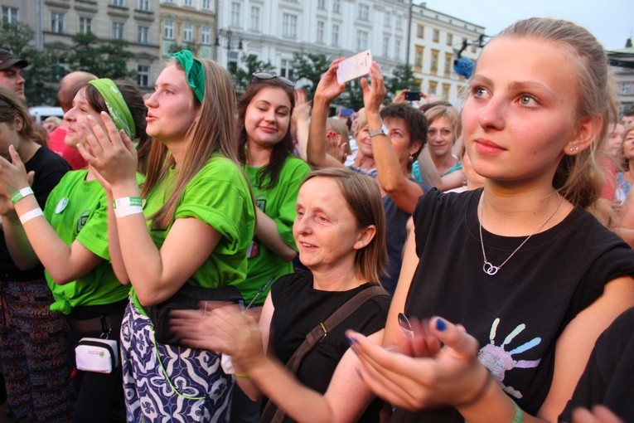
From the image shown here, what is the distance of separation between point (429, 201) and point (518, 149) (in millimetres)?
328

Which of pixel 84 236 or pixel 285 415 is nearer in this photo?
pixel 285 415

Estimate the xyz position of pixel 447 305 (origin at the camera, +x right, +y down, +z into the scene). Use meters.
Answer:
(0.31, 0.22, 1.20)

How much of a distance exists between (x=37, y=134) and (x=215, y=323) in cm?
240

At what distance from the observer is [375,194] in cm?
202

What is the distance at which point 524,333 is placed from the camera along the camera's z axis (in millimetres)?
1074

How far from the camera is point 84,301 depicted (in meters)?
2.44

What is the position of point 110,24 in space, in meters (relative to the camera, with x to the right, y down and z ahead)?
(-15.30, -13.86, 38.09)

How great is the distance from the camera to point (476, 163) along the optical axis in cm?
115

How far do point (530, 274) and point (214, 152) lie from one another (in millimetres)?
1419

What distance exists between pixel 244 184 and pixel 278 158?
1.01 metres

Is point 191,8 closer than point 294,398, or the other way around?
point 294,398

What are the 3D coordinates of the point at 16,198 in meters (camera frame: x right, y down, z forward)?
(-1.39, -0.06, 2.38)

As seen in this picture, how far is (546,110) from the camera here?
109cm

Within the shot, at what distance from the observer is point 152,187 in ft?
7.76

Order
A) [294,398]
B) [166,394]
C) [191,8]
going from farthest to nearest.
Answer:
[191,8]
[166,394]
[294,398]

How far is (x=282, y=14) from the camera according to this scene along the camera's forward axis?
46.7m

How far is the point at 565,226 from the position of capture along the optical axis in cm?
117

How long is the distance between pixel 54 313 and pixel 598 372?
276 cm

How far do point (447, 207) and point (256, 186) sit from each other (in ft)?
5.79

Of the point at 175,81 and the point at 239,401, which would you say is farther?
the point at 239,401

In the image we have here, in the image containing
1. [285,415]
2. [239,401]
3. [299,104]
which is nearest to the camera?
[285,415]

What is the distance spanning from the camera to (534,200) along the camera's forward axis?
1.19m
